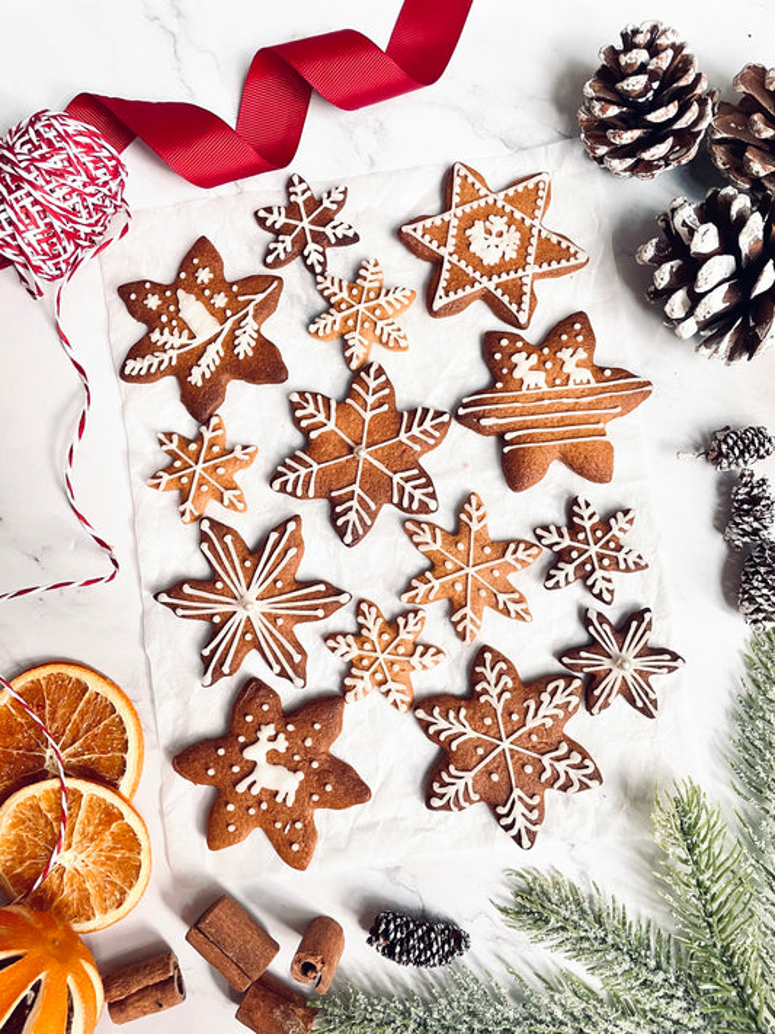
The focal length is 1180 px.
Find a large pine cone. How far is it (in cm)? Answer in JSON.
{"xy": [646, 103], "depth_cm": 52.8}
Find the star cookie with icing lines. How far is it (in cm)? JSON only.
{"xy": [505, 745], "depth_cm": 53.7}
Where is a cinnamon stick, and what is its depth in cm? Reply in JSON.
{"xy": [233, 943], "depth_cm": 52.9}
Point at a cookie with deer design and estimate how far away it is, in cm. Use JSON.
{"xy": [274, 772], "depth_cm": 53.9}
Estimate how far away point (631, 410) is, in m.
0.549
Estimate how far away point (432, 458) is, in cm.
55.3
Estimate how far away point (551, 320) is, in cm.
55.7
